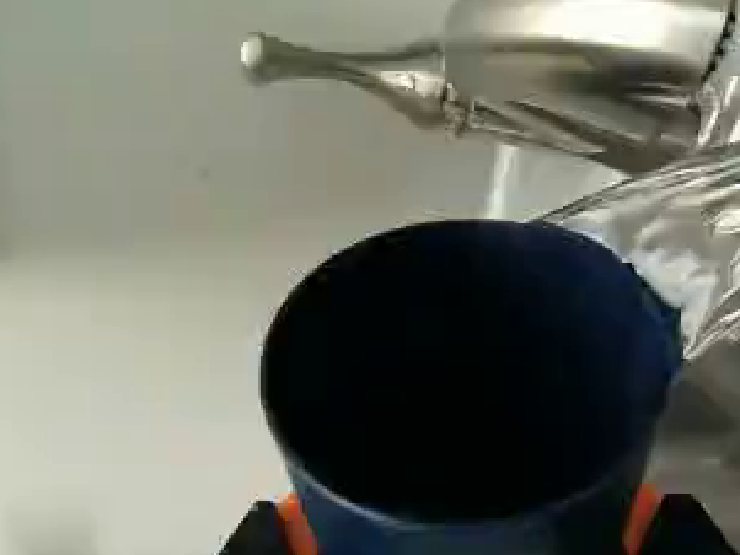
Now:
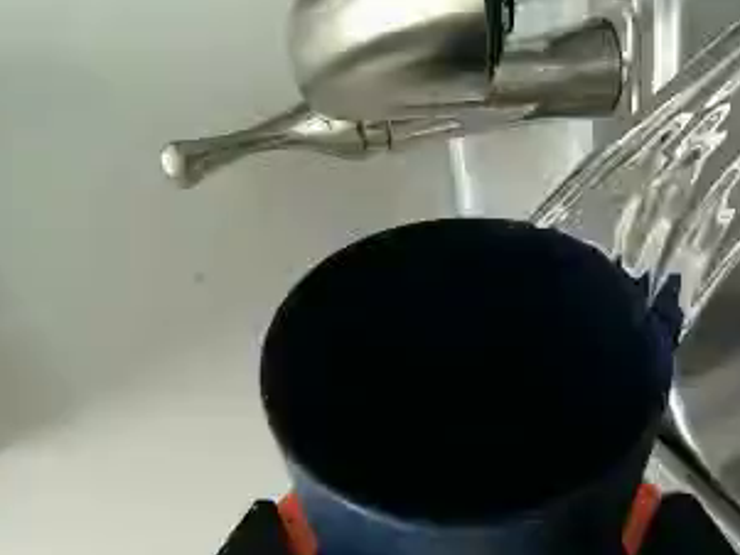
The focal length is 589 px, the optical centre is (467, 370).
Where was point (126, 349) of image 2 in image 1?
[98, 214]
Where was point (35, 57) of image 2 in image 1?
out of view
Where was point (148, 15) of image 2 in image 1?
out of view
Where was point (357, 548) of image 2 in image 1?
on the gripper
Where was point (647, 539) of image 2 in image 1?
on the gripper
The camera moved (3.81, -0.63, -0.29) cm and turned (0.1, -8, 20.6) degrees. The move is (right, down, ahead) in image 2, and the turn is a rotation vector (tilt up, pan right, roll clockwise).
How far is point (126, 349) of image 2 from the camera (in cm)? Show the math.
Match in image 1: (98, 214)
Lens distortion: small
Corrected for the turn = (98, 214) rotated by (-0.1, 8, -20.6) degrees = (175, 342)
Disparity in x = 175 − 126 = 49 px
Pixels from centre = 175 − 467 = -292 px
Depth = (focal length × move right − pixels from centre × move ahead) ÷ disparity = (589 × 3.81 − (-292) × (-0.29)) ÷ 49 = (2244.09 − 84.68) ÷ 49 = 2159.41 ÷ 49 = 44.1 cm
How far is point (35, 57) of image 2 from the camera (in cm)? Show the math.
Match in image 1: out of view, so can't triangulate
Depth ≈ 35.7 cm
